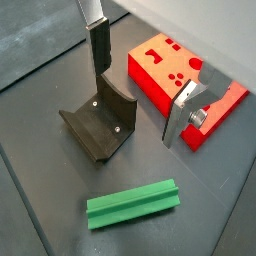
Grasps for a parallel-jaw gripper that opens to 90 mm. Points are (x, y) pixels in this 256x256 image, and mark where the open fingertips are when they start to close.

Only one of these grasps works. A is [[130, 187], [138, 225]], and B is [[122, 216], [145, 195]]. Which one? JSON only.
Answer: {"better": "A", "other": "too_narrow"}

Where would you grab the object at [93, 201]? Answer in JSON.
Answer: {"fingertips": [[129, 184], [136, 229]]}

